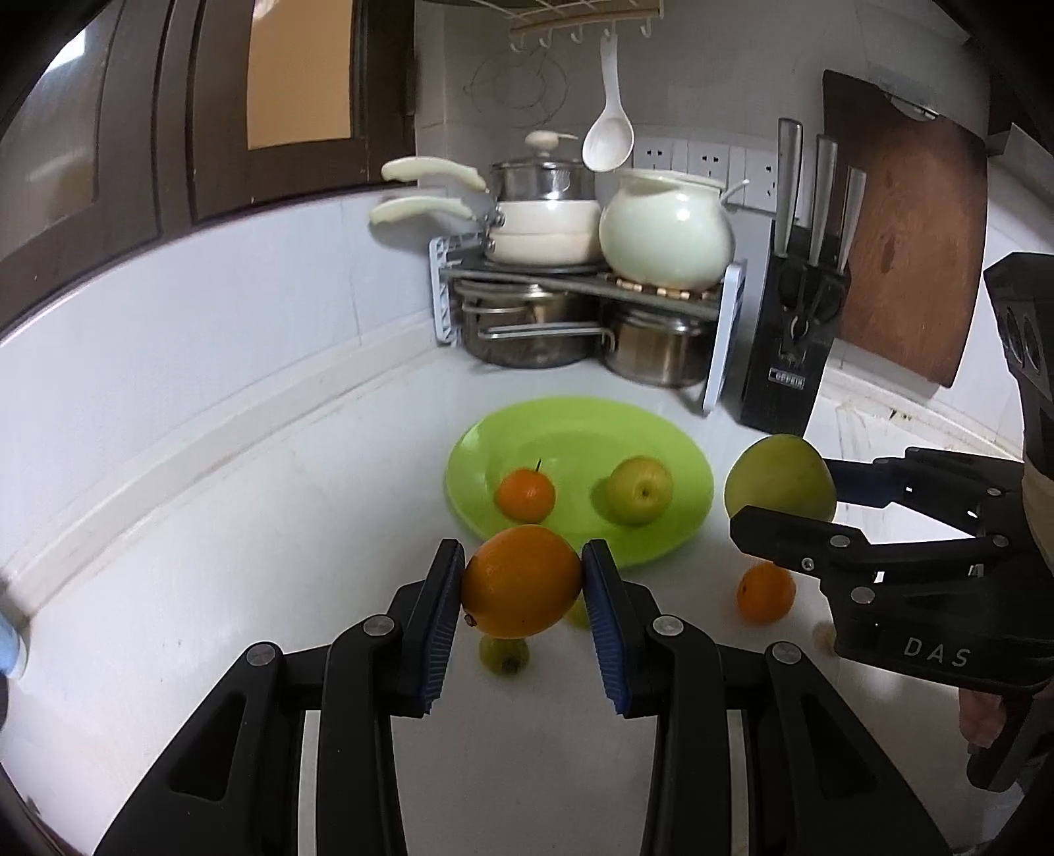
Find the true width of the orange fruit at pixel (521, 581).
3.1 cm.
The white pot at pixel (664, 227) — depth?
33.9 cm.
How far is the white pot at pixel (664, 227) away from the orange fruit at pixel (521, 581)?
37.1 cm.
Estimate how far from the lens the orange fruit at pixel (521, 581) is.
10.4 cm.
